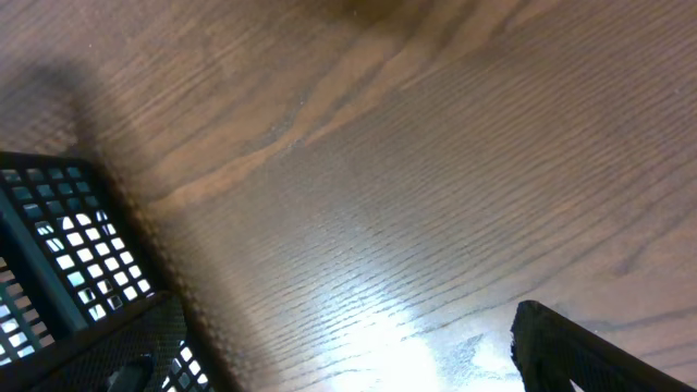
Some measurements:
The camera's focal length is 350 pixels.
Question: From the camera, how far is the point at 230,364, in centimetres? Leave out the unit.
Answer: 28.8

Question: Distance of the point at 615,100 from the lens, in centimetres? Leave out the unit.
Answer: 22.0

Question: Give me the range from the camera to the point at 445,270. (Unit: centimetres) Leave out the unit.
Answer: 25.1

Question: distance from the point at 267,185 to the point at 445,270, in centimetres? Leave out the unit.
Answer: 14.3

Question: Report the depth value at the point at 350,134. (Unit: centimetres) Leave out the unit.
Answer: 24.7

